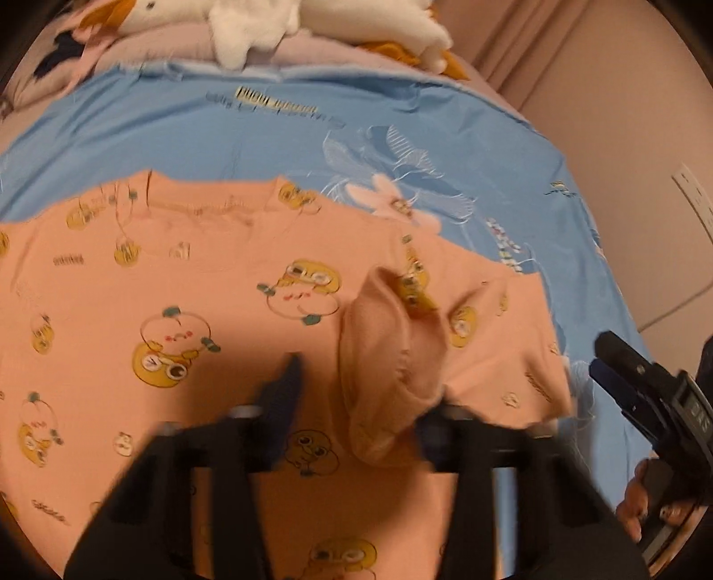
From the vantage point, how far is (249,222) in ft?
0.54

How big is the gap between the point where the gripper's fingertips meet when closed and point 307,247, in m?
0.08

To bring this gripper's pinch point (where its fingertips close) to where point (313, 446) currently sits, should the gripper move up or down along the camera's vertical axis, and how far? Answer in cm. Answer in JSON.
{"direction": "down", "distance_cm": 3.8}

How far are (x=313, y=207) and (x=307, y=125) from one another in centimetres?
14.6

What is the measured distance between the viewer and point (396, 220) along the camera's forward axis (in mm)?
215

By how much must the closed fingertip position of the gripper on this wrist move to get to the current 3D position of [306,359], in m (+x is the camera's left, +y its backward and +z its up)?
(0.026, -0.005, 0.000)

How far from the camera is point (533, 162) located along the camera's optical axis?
0.44 m

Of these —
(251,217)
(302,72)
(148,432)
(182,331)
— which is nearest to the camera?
(148,432)

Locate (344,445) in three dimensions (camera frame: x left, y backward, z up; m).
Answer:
(0.006, -0.118, -0.075)

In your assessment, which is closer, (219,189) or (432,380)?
(432,380)

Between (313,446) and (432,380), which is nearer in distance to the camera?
(432,380)

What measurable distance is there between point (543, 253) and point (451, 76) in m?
0.57

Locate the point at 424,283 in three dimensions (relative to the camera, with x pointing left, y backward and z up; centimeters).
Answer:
(-4.8, -19.0, 0.6)

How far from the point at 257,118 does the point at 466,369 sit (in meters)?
0.30

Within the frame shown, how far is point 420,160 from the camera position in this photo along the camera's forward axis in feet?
0.97

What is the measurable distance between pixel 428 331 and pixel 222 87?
36.4cm

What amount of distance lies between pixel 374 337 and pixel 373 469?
0.07 metres

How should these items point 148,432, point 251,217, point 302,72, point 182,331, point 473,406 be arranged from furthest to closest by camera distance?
1. point 302,72
2. point 251,217
3. point 473,406
4. point 182,331
5. point 148,432

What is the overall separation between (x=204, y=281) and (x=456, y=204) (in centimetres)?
25.0

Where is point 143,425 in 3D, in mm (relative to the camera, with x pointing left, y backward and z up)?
(100, -87, -62)

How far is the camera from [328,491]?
0.339ft

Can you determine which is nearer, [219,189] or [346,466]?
[346,466]

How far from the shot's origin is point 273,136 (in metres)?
0.23

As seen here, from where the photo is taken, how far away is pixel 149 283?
12.0cm

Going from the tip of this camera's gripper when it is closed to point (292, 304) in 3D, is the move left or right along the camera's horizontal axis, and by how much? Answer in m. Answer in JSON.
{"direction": "left", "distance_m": 0.035}

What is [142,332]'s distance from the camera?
0.11 metres

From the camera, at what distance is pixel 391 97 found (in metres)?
0.36
